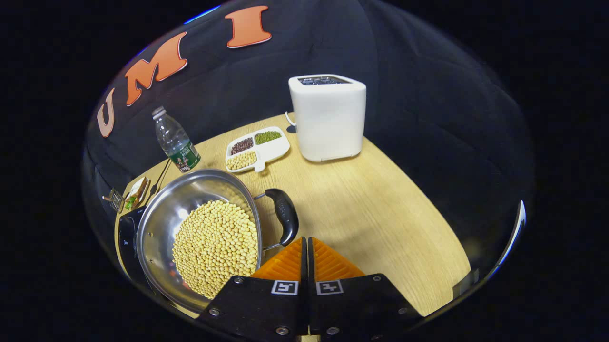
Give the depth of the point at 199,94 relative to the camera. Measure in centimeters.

38.4 cm

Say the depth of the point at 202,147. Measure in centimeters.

43.2 cm

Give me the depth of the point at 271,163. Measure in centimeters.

30.6 cm

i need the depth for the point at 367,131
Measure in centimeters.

75.1 cm

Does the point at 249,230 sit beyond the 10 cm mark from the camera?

Yes

